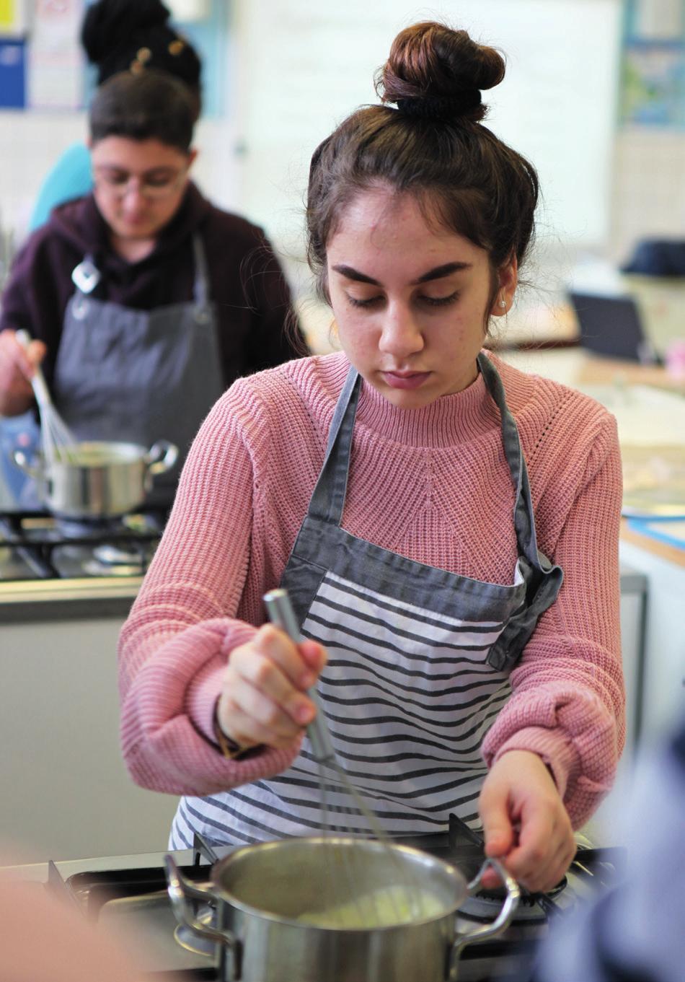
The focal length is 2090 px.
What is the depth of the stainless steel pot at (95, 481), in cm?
269.1
